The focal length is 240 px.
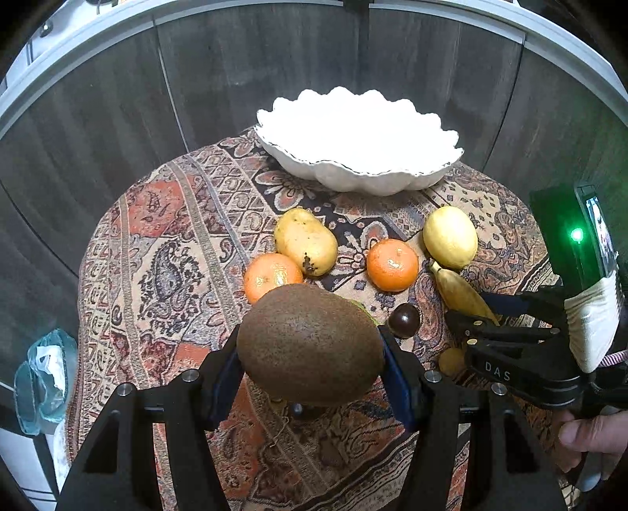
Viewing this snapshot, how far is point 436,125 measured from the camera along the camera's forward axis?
297 millimetres

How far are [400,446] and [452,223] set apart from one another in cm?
19.1

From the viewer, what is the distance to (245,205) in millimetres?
272

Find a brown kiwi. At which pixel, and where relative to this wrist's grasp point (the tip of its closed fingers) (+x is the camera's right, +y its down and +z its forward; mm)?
(310,344), offset (0, -8, -51)

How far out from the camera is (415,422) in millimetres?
57

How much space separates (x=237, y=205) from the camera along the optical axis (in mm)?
272

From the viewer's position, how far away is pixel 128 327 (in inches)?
7.11

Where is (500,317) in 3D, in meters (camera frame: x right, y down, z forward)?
(0.188, 0.051, 0.182)

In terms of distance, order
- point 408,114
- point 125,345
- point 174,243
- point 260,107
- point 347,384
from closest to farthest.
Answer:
point 347,384, point 125,345, point 174,243, point 408,114, point 260,107

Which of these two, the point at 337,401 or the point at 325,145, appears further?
the point at 325,145

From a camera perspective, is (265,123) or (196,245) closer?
(196,245)

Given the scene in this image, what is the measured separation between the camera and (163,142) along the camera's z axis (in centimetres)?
35.7

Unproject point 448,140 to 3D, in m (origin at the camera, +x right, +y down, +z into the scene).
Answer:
(0.198, -0.181, 0.272)

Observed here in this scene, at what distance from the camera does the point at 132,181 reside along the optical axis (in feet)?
1.192

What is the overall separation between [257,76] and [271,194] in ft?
1.022

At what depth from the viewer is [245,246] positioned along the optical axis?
0.784ft

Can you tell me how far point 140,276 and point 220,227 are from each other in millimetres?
107

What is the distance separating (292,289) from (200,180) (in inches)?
11.52
